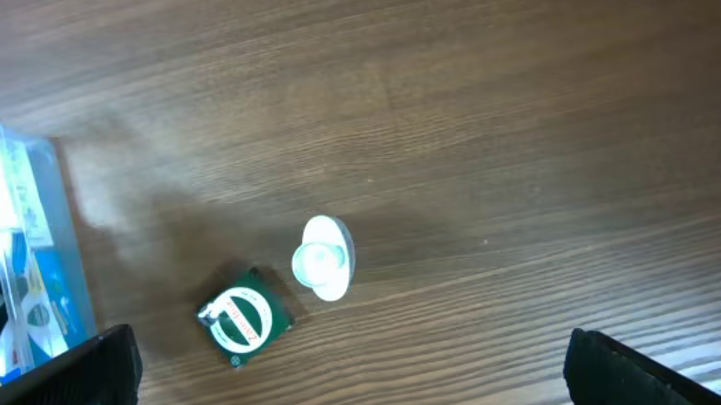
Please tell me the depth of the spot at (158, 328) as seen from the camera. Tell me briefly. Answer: Roughly 42.4 centimeters from the viewpoint.
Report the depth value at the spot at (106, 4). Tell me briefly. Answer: Approximately 44.1 centimeters.
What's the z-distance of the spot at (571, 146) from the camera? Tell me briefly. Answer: Looks like 40.6 centimeters.
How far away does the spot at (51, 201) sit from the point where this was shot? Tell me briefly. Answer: About 41.8 centimeters from the camera.
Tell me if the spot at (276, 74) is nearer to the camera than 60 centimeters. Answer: yes
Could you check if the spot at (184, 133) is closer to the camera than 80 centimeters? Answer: yes
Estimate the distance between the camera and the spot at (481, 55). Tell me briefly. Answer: 41.5 centimeters.
